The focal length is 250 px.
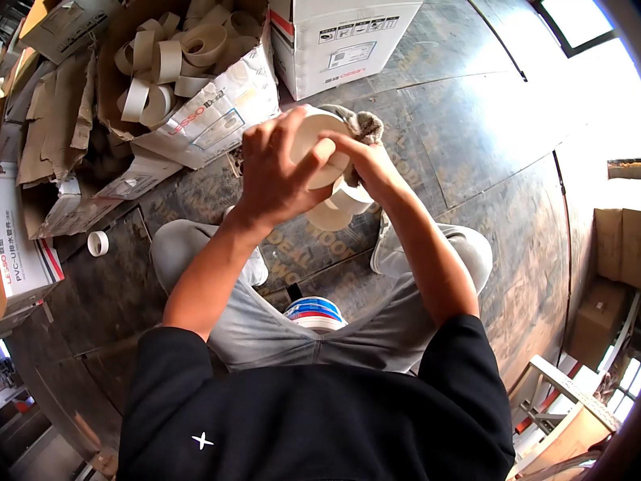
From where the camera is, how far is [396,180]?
306 millimetres

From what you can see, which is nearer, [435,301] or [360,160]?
[360,160]

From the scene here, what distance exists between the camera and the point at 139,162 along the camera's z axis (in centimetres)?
49.3

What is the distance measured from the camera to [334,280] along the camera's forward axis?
841 millimetres

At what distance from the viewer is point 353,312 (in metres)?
0.864

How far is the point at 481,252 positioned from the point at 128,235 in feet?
3.675

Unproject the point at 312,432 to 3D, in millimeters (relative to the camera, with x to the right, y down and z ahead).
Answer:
(-3, 193, 192)

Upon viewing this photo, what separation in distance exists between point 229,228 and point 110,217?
876 millimetres

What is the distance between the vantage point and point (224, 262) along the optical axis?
0.994 ft

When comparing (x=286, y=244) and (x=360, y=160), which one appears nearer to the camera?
(x=360, y=160)

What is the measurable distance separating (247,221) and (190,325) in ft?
0.563

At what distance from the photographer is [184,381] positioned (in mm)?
228

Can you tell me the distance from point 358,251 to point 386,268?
0.518 ft

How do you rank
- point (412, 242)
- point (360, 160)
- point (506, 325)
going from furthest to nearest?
point (506, 325), point (412, 242), point (360, 160)

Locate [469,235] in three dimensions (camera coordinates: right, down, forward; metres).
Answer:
(0.262, -0.007, 0.374)

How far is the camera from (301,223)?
80.7 cm

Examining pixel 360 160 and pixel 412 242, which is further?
pixel 412 242

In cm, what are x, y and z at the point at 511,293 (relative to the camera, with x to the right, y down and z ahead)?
(92.6, 25.4, 89.2)

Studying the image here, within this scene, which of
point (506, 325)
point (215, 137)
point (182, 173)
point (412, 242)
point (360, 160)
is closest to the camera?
point (360, 160)

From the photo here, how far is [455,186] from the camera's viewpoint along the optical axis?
0.830m

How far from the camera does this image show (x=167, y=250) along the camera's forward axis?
1.081ft

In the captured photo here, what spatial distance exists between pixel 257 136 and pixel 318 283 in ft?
2.129

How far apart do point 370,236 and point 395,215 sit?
1.651 ft
